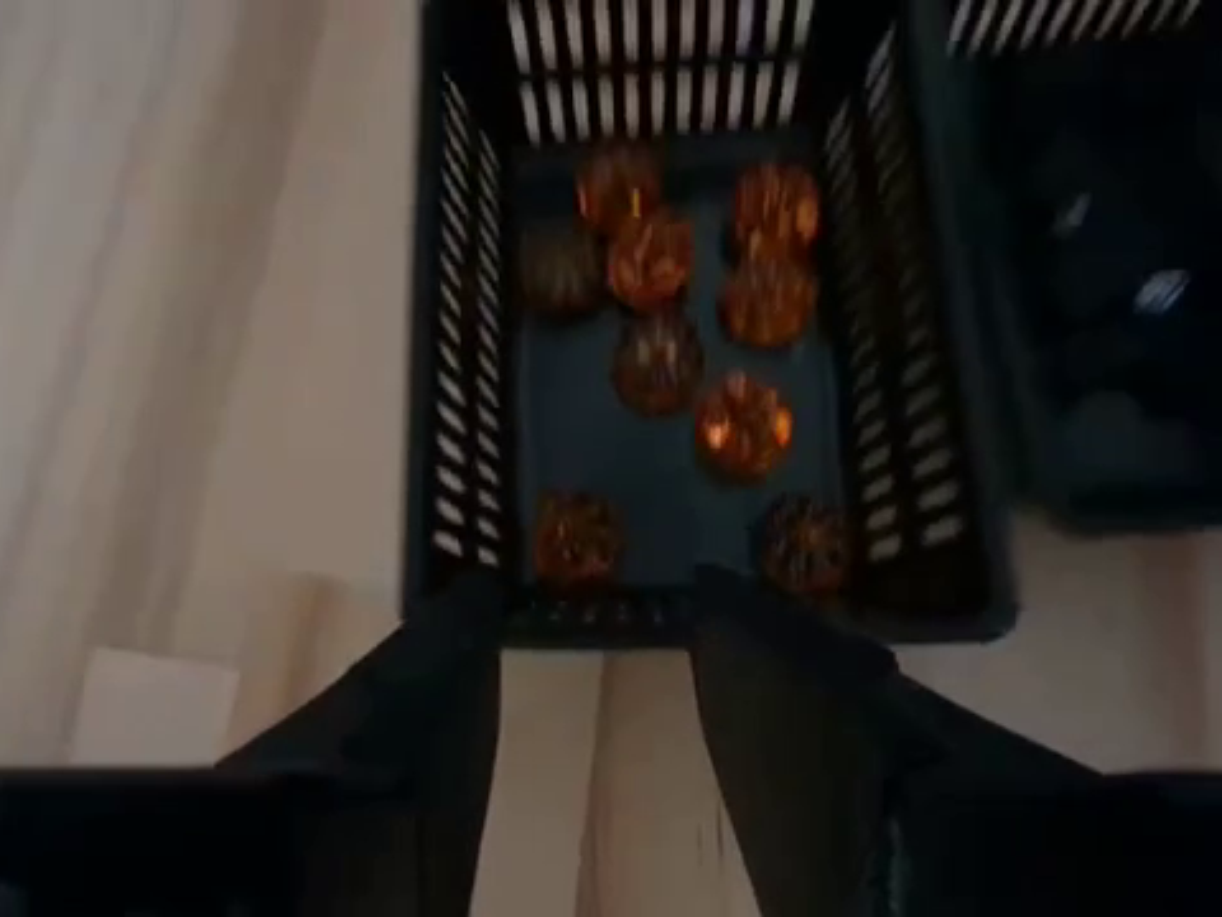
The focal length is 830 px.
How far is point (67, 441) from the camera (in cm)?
23.0
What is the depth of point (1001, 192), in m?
0.215
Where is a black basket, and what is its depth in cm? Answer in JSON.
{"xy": [739, 85], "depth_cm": 22.1}
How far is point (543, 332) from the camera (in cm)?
22.1
